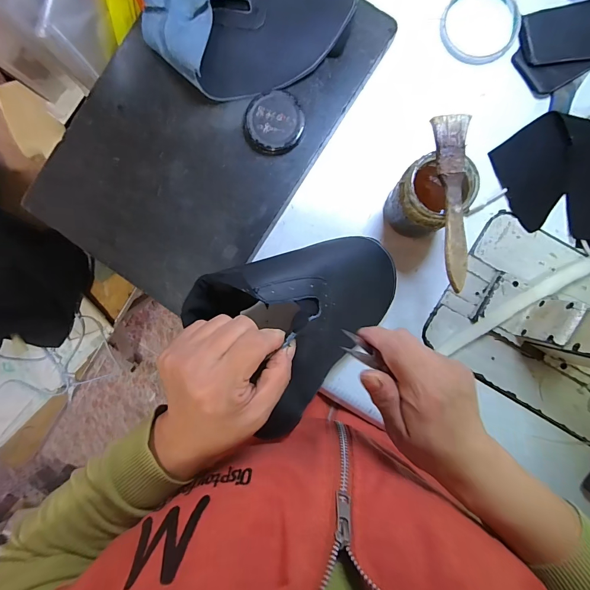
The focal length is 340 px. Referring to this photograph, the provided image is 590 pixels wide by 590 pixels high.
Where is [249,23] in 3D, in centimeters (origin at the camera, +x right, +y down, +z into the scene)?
(-5.0, -29.4, 36.4)

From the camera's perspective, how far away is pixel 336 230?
0.39 metres

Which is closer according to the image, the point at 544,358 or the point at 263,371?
the point at 263,371

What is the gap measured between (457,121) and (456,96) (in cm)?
14.4

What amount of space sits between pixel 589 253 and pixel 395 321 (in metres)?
0.21

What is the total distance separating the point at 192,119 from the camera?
0.38 m

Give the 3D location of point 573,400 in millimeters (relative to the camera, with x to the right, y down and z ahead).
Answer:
(303, 114, 366)

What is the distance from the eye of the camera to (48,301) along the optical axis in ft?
1.98

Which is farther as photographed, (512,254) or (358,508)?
(512,254)

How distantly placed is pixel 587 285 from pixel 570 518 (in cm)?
24.7

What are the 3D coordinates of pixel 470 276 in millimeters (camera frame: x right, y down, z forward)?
(199, -21, 382)

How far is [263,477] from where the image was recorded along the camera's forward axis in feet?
0.75

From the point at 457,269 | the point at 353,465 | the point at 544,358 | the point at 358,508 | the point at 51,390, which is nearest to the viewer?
the point at 358,508

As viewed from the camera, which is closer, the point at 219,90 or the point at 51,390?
the point at 219,90

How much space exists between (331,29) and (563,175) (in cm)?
29.4

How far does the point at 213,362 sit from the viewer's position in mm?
204

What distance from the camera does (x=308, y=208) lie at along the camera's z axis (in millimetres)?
397

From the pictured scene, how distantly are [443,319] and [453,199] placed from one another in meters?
0.15

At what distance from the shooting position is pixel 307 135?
36.9 cm

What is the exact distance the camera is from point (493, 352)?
14.70 inches

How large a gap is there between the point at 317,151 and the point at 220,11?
185 millimetres

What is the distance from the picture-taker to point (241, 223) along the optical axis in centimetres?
37.6

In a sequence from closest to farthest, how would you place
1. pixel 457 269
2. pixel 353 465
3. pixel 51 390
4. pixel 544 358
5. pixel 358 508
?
pixel 358 508, pixel 353 465, pixel 457 269, pixel 544 358, pixel 51 390
